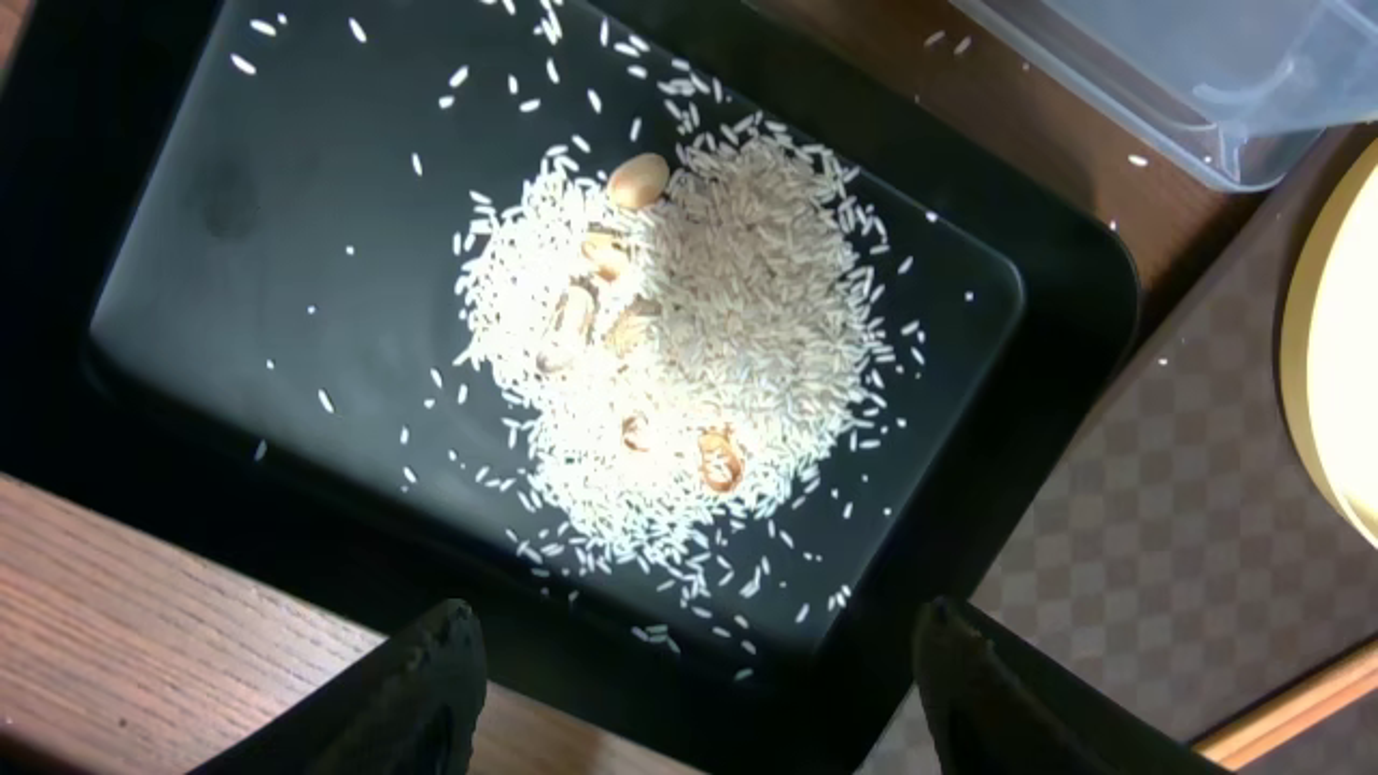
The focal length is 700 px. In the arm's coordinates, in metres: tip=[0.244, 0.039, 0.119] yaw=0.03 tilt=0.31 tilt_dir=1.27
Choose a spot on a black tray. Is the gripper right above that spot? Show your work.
Black tray: at (246, 259)
Spot straight below the gripper: (650, 431)
Gap right in the image ≈ -0.118 m
Gap up in the image ≈ 0.052 m
Image right, in the arm's axes = (cos(yaw), sin(yaw)) = (cos(0.03), sin(0.03)) = (1.000, 0.030)
Image up, in the arm's axes = (-sin(yaw), cos(yaw)) = (-0.030, 1.000)
Move = gap right · image right + gap up · image up = -0.118 · (1.000, 0.030) + 0.052 · (-0.030, 1.000) = (-0.120, 0.048) m
Target = tip + move = (0.244, 0.039) + (-0.120, 0.048) = (0.124, 0.087) m
Length of the move = √((-0.120)² + 0.048²) = 0.129 m
Lined up (within 0.02 m)? 0.129 ≥ 0.02, so no
